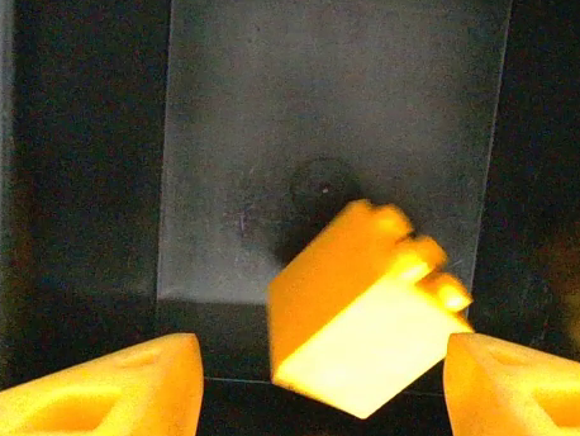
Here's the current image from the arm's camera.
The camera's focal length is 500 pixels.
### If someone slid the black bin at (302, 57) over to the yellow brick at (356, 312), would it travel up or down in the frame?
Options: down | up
down

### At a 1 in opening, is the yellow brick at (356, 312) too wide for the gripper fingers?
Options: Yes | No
Yes

